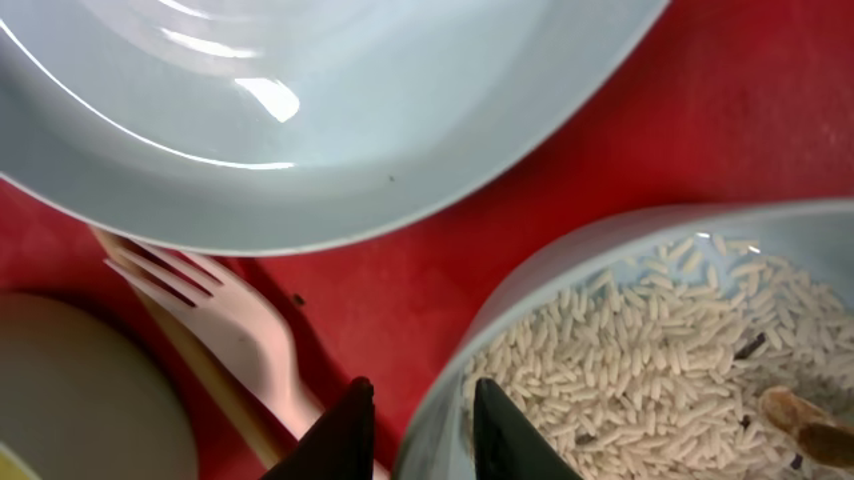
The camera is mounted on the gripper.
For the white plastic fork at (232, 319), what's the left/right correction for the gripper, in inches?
left: 2.1
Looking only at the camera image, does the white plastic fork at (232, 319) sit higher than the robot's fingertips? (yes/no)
Yes
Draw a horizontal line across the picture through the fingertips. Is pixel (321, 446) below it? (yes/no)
Yes
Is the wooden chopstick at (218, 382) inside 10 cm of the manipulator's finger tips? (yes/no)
Yes
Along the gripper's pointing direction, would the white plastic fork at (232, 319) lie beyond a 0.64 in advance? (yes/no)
Yes
